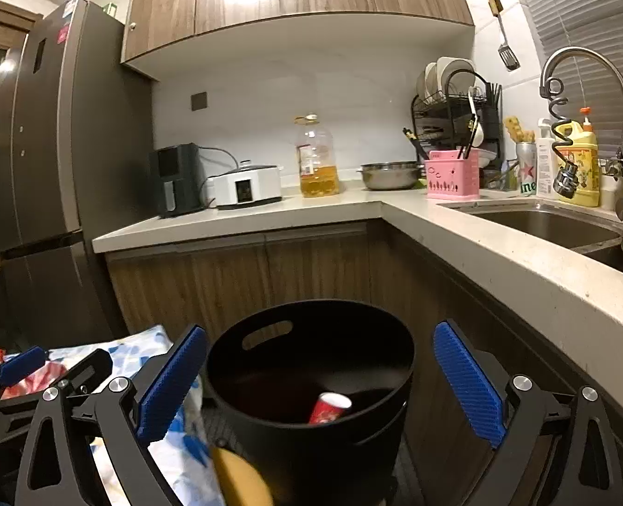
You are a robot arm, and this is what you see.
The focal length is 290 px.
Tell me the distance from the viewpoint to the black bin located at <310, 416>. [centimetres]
Roughly 40.1 cm.
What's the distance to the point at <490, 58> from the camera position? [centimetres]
Roughly 75.4 cm.
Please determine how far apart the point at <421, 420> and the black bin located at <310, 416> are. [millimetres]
Roughly 359 mm.
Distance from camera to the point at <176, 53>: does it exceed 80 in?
Nope.
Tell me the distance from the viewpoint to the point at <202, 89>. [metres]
Roughly 1.161 m.
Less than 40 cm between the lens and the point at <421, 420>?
Nope.
